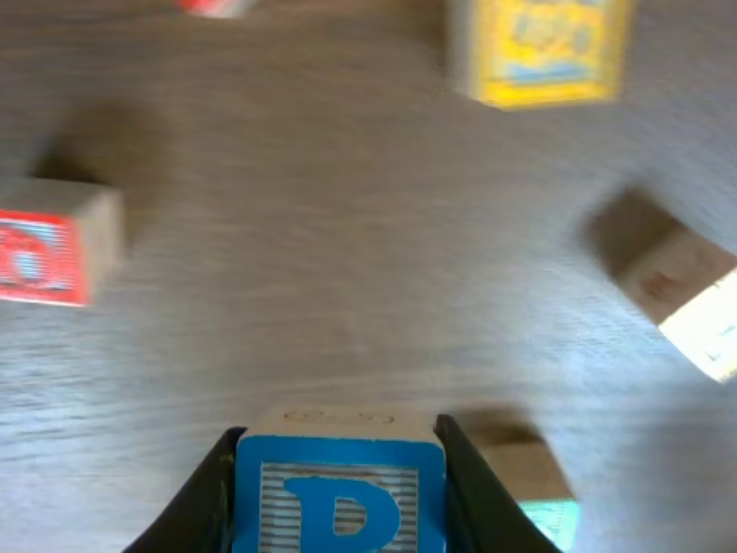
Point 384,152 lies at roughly 17 centimetres from the camera.
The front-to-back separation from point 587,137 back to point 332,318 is 3 centimetres.
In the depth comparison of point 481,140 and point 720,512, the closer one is point 481,140.
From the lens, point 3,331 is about 19 centimetres away.
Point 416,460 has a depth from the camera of 7 centimetres.
